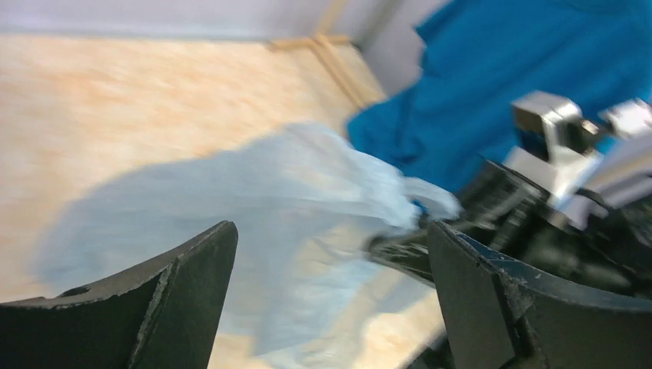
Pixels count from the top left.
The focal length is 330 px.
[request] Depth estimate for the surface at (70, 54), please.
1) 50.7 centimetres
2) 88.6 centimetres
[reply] 1
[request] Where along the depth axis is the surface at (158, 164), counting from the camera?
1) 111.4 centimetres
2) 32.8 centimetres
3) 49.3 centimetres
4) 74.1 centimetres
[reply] 3
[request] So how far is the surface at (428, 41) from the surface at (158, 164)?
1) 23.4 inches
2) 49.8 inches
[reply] 1
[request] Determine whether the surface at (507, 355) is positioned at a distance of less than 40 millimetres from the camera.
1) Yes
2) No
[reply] 2
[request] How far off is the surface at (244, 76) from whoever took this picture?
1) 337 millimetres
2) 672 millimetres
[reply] 2
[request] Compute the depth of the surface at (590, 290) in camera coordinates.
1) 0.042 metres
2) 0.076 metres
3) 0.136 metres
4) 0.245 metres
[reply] 2
